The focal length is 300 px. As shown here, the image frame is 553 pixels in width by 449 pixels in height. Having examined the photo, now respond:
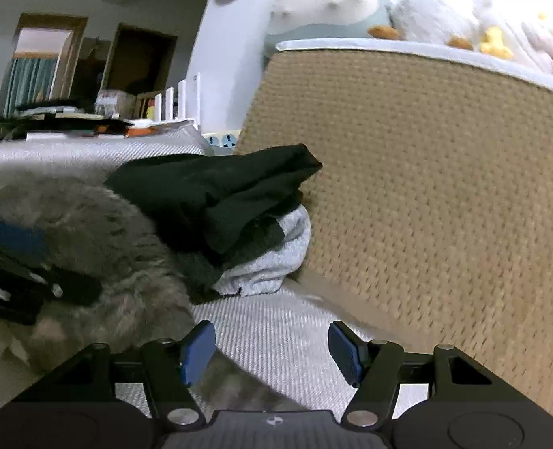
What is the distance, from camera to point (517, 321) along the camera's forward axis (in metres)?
0.261

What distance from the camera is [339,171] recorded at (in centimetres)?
45.0

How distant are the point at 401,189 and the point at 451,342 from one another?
21.1 cm

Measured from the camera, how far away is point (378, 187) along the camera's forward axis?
408mm

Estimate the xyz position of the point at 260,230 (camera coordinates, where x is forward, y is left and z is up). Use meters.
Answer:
(0.366, 0.020, -0.008)

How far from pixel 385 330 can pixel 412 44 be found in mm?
418

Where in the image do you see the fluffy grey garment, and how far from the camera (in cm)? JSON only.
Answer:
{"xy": [109, 255], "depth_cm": 21.0}

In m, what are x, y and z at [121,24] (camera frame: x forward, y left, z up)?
(2.473, 1.684, 2.267)

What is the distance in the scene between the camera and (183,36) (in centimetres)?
275.1

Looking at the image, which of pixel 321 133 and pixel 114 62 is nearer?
pixel 321 133

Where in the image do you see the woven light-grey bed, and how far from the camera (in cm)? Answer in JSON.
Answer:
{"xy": [272, 335], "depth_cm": 31.2}

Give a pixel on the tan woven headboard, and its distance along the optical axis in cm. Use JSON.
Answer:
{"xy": [434, 193], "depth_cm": 35.6}

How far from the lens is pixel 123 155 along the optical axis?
413 mm

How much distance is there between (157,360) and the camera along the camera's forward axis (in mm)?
74

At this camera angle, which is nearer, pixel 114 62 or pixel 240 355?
pixel 240 355

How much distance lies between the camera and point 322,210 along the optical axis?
461 millimetres

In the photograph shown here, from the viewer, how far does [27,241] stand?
16.8cm

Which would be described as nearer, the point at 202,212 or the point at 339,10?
the point at 202,212

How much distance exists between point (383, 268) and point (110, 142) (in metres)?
0.448

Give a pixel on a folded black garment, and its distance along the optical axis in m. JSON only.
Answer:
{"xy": [214, 185], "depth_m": 0.314}

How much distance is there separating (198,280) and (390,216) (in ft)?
0.854

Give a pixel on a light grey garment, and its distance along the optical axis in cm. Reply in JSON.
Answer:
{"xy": [275, 255], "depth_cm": 39.0}
